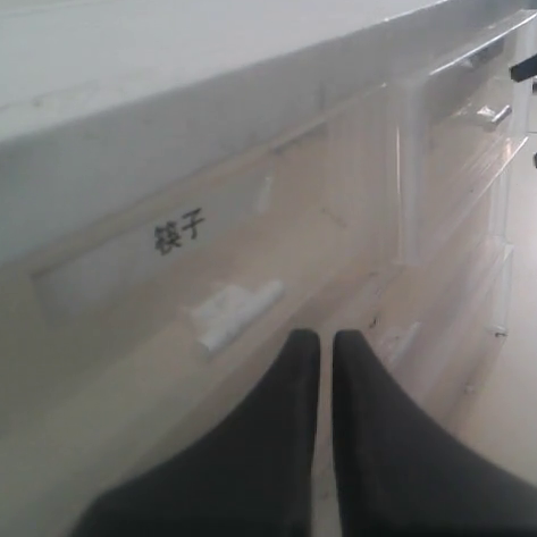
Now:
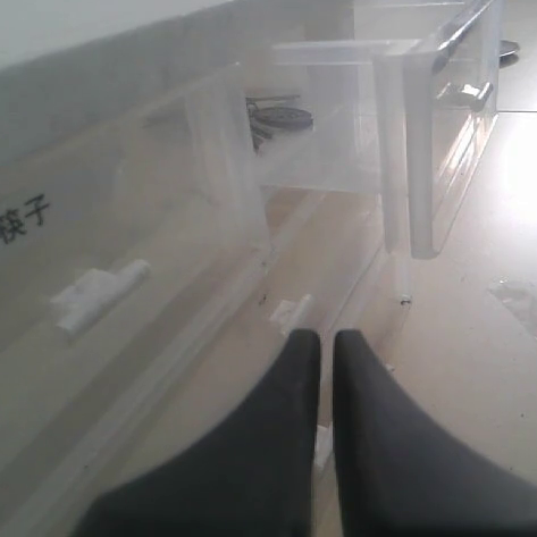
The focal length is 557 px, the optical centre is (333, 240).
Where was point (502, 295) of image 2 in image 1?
out of view
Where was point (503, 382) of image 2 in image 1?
out of view
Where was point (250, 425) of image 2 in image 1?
on the gripper
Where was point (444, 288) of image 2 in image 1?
[530, 317]
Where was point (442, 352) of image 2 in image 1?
[527, 382]
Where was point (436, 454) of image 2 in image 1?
on the gripper
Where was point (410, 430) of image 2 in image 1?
on the gripper
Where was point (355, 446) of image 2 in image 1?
on the gripper
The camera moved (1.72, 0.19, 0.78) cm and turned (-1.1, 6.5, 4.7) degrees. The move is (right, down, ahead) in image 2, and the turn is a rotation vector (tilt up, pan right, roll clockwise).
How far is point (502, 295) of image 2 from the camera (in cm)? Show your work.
Match in image 1: out of view, so can't triangulate
Estimated depth ≈ 38.6 cm
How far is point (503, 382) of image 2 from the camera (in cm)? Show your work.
Match in image 1: out of view, so can't triangulate
Estimated depth ≈ 31.6 cm
